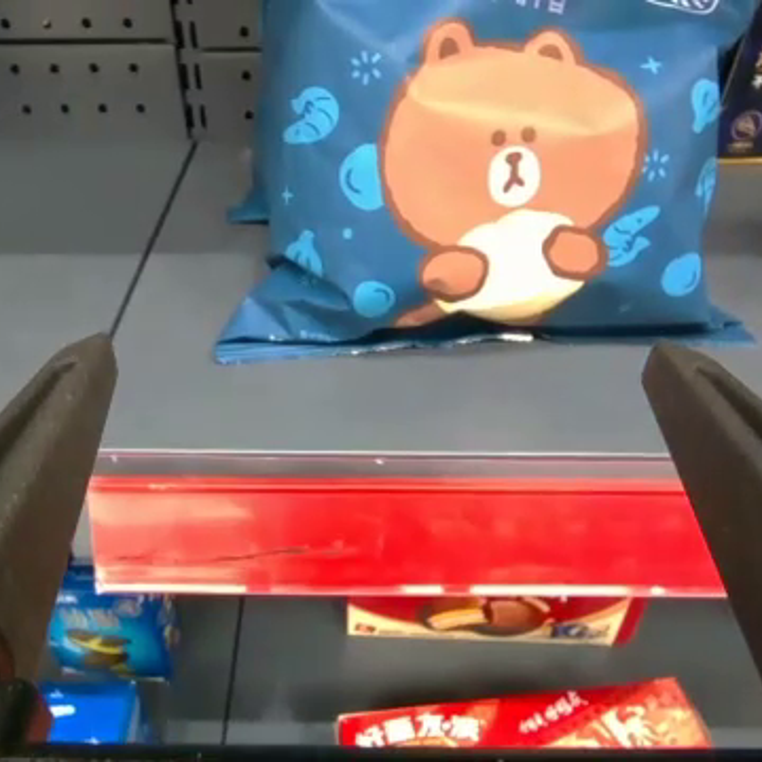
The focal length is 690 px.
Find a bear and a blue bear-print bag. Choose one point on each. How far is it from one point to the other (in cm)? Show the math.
Bear: at (515, 136), depth ≈ 26.0 cm
Blue bear-print bag: at (481, 193), depth ≈ 26.8 cm
Gap in the image plane ≈ 2.3 cm
Depth gap = 26.8 - 26.0 = 0.8 cm
Straight-line distance = √(gap in the image plane² + depth gap²) = √(2.3² + 0.8²) = 2.4 cm
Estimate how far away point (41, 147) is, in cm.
45.4
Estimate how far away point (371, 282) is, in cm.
27.4
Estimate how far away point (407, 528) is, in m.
0.238
